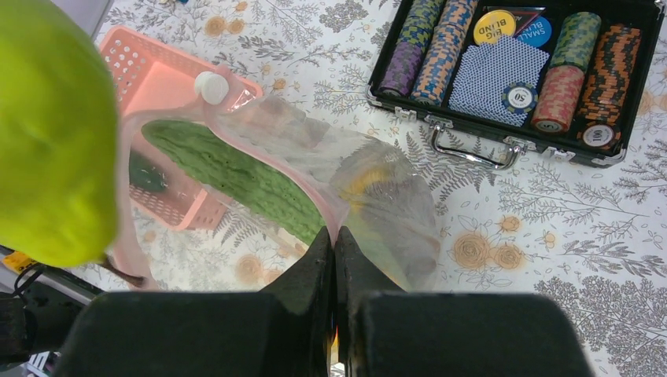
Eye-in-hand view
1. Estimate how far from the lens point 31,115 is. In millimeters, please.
89
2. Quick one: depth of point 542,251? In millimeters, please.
391
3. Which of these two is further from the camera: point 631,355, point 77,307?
point 77,307
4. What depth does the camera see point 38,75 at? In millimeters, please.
87
